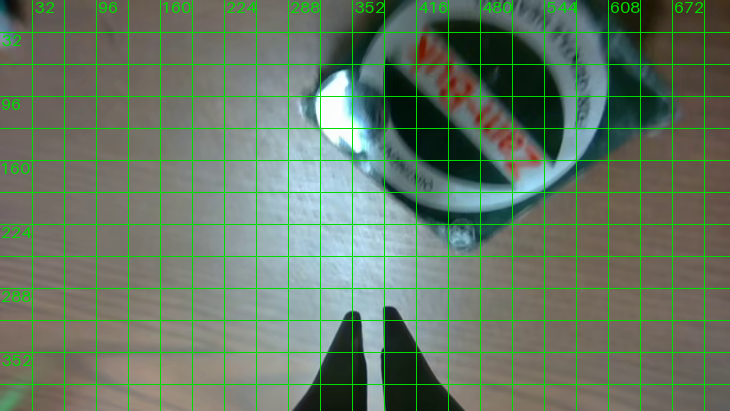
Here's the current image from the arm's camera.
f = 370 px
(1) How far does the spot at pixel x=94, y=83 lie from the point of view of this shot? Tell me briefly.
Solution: 0.121m from the camera.
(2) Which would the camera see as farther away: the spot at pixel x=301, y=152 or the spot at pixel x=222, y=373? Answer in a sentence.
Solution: That's the spot at pixel x=222, y=373.
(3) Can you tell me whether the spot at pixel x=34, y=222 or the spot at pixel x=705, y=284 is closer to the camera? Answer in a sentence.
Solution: The closer one is the spot at pixel x=705, y=284.
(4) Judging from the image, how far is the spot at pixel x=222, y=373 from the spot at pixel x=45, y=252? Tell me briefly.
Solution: Around 0.104m, point to point.
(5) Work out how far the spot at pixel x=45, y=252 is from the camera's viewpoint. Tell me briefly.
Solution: About 0.167m from the camera.
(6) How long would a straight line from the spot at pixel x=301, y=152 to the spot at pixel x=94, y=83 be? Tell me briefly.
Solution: Close to 0.072m.
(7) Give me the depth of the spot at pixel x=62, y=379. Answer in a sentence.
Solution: That's 0.226m.
